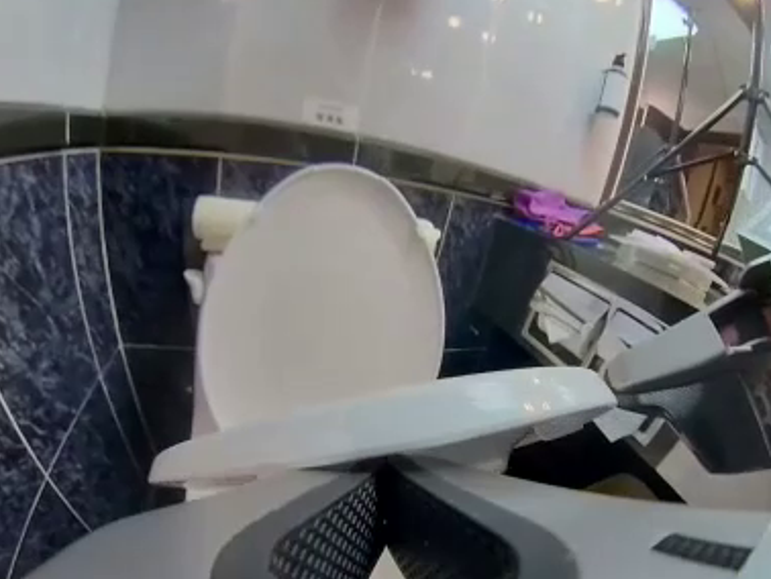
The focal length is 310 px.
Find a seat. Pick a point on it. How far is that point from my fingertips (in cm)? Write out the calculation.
Where the fingertips would meet: pixel (403, 440), depth ≈ 11.0 cm
Seat: pixel (408, 414), depth ≈ 9.2 cm
Forward = object depth - fingertip depth = 9.2 - 11.0 = -1.8 cm
Right of the fingertips ≈ 0.0 cm
Down from the fingertips ≈ -1.7 cm
Total distance = √(forward² + right² + down²) = √((-1.8)² + 0.0² + (-1.7)²) = 2.5 cm
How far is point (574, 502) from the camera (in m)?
0.064
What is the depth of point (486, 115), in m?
0.569
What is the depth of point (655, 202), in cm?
68.6
